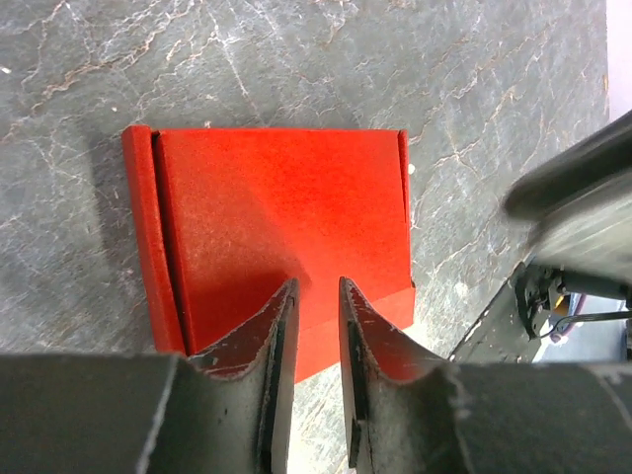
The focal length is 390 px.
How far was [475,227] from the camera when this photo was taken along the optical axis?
306 millimetres

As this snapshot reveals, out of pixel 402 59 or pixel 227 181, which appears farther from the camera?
pixel 402 59

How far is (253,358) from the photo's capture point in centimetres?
7.6

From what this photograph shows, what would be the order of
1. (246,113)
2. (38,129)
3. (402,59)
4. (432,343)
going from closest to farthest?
(38,129) < (246,113) < (402,59) < (432,343)

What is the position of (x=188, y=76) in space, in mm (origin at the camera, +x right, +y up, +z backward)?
(-51, 61, -146)

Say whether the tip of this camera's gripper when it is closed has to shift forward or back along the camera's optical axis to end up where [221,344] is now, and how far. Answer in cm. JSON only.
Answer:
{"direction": "back", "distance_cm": 6.3}

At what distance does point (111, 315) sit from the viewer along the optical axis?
13.6 centimetres

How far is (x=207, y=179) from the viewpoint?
12.9 centimetres

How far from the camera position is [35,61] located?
4.55 inches

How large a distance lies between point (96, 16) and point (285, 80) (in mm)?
77

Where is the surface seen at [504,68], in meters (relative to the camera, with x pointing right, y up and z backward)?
(0.150, 0.140, -0.317)

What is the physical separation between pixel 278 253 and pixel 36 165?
0.083 m

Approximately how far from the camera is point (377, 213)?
0.185m

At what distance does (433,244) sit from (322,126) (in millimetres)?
123

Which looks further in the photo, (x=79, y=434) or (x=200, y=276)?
(x=200, y=276)

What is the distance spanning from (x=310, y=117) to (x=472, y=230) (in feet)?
0.582

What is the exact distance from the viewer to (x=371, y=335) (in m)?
0.091

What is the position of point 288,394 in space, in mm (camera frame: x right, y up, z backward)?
(-10, -46, -112)

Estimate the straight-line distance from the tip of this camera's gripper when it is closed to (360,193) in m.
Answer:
0.053

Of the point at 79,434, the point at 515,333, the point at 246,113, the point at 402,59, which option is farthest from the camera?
the point at 515,333

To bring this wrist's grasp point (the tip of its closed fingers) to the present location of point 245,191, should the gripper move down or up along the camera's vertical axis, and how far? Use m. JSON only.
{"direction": "up", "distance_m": 0.036}

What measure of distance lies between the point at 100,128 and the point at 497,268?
31.7cm

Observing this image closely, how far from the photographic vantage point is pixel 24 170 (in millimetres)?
116

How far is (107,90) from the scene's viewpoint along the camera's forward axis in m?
0.129

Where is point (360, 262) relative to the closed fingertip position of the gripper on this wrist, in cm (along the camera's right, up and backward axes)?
(2.0, 0.8, -3.0)

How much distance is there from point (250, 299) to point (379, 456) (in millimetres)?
87

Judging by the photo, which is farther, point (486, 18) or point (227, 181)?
point (486, 18)
